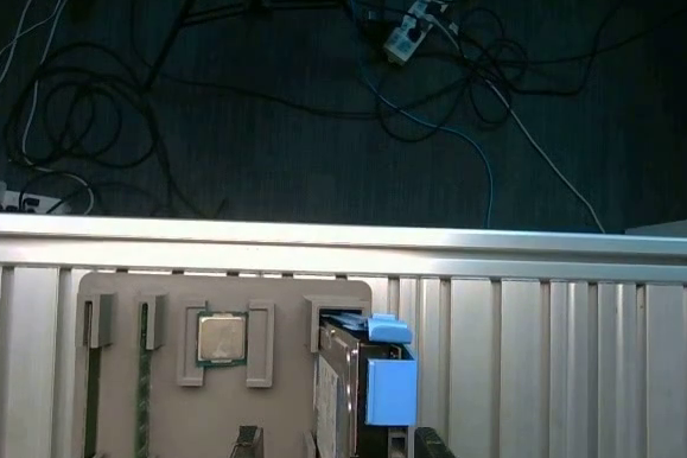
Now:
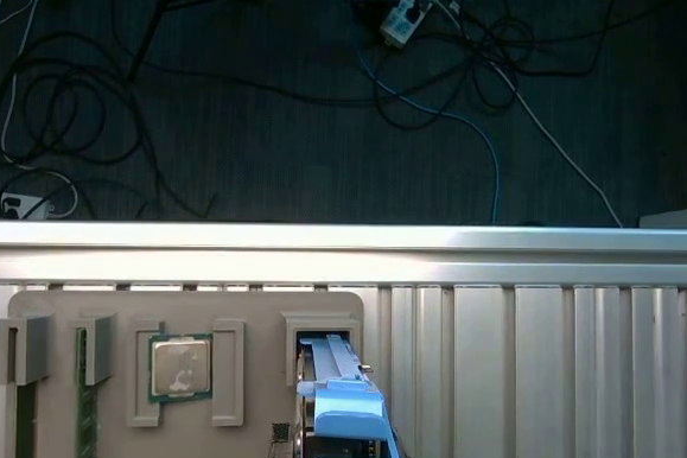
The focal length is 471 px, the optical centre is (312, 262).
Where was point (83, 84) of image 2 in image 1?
[101, 92]
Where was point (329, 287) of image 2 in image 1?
[348, 277]
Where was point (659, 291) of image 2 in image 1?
[620, 286]
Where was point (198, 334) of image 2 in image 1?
[236, 311]
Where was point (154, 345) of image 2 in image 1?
[201, 319]
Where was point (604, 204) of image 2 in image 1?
[591, 216]
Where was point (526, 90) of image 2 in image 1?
[520, 108]
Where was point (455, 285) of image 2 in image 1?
[451, 277]
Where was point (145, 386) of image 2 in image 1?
[192, 352]
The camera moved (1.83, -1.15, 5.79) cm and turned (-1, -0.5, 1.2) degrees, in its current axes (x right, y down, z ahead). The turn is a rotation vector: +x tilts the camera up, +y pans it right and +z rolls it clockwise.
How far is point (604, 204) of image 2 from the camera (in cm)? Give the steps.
Same point in image 1: (591, 216)
Lens distortion: small
Without the rotation = (591, 216) rotated by (1, 0.5, -1.2) degrees = (596, 202)
Shift in x = 596 - 604 = -8 px, too small to triangulate
Estimated depth ≈ 116.7 cm
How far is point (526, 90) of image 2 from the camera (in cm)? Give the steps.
Same point in image 1: (520, 108)
Lens distortion: small
Without the rotation = (520, 108) rotated by (1, 0.5, -1.2) degrees = (523, 94)
Shift in y = 94 - 90 = 4 px, too small to triangulate
Estimated depth ≈ 116.6 cm
